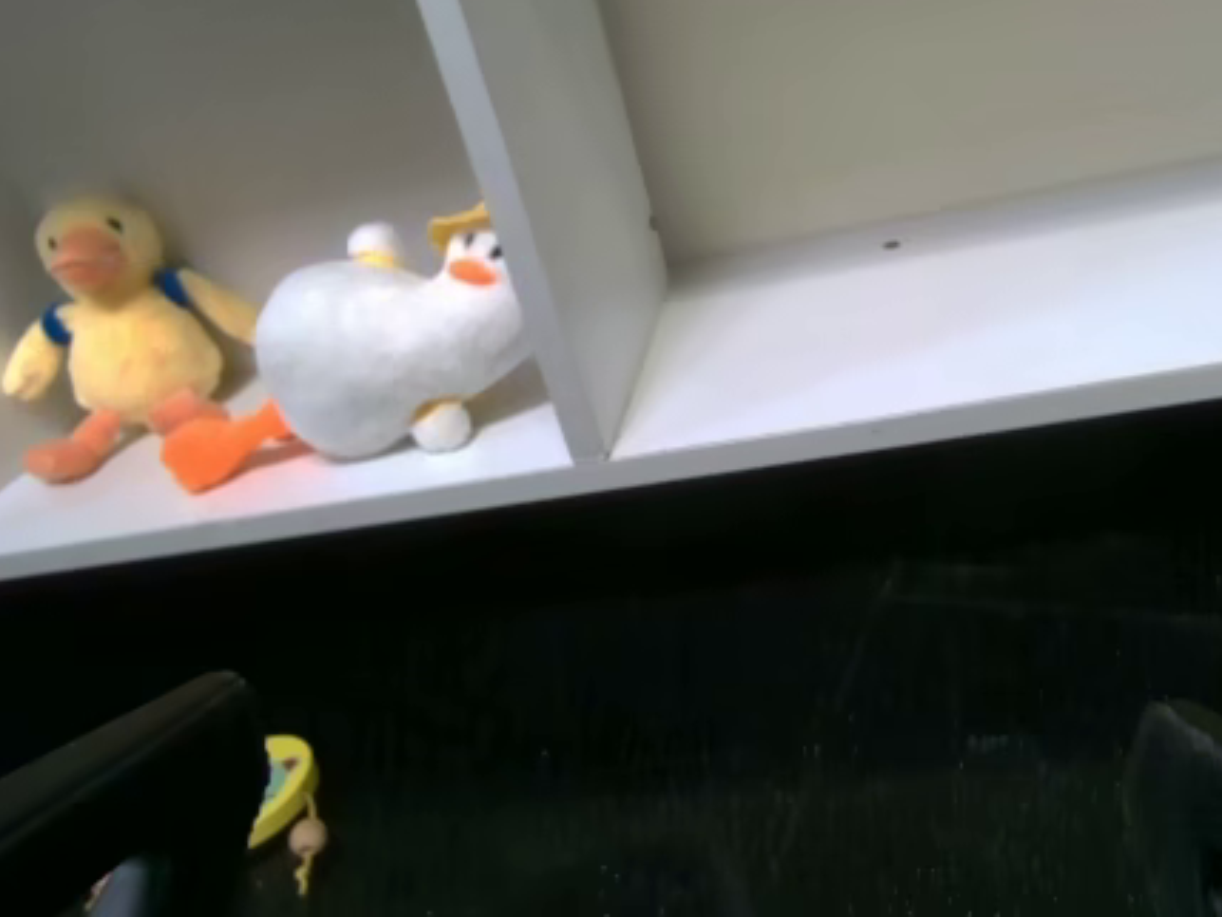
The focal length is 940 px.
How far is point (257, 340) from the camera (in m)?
0.36
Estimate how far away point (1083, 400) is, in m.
0.30
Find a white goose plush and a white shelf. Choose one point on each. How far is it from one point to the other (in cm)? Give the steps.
White goose plush: at (385, 346), depth ≈ 34.1 cm
White shelf: at (1086, 291), depth ≈ 35.8 cm
Difference across the image ≈ 26.4 cm
Depth difference = 35.8 − 34.1 = 1.7 cm
Total distance = √(difference across the image² + depth difference²) = √(26.4² + 1.7²) = 26.5 cm
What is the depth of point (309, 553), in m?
0.48
